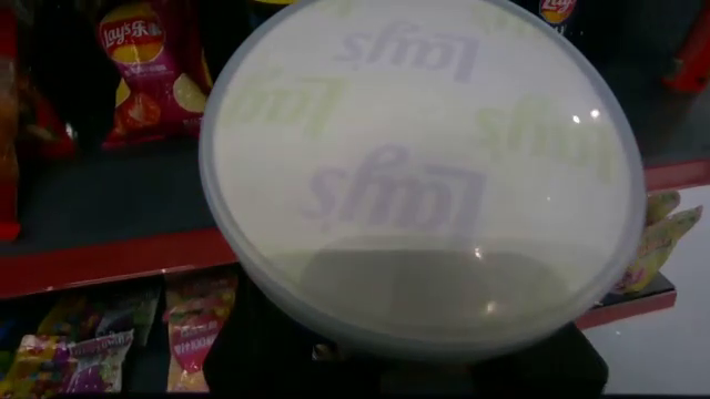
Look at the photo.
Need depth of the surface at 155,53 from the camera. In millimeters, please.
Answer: 434 mm
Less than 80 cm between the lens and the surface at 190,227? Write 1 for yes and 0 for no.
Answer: 1
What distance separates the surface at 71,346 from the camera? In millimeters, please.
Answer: 660 mm
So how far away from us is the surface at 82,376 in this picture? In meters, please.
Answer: 0.628 m
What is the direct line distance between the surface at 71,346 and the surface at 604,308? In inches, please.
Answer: 42.2 in
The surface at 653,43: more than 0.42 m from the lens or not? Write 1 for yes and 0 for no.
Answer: 1
